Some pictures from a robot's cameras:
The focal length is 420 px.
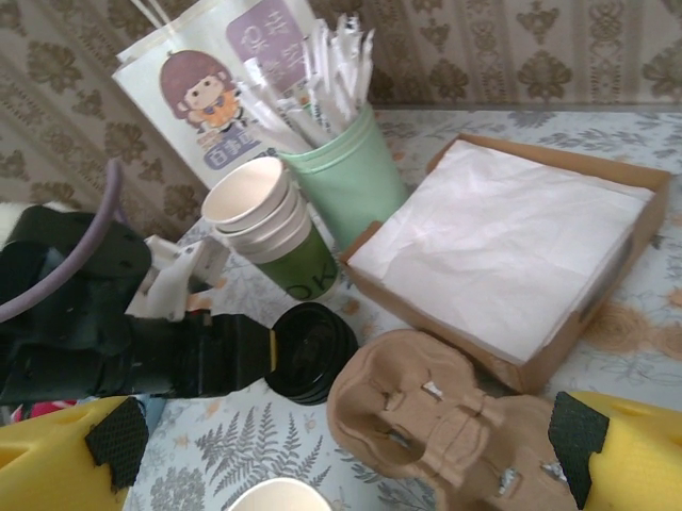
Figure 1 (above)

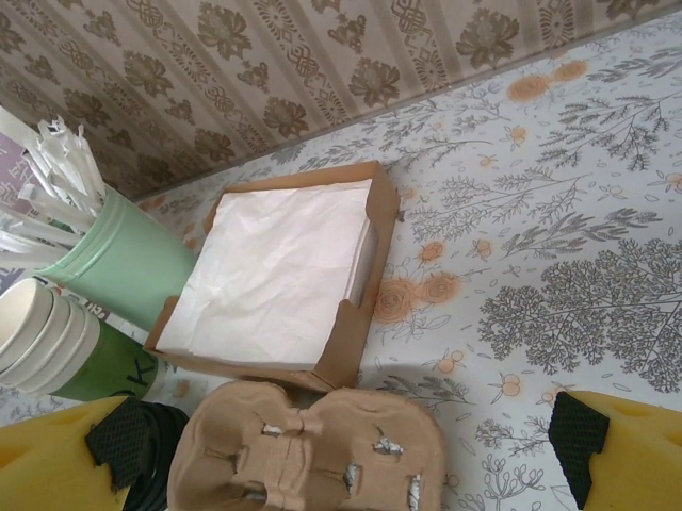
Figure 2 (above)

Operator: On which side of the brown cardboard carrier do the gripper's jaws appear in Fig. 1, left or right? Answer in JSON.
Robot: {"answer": "left"}
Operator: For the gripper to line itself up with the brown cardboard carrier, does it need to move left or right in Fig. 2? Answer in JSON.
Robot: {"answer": "left"}
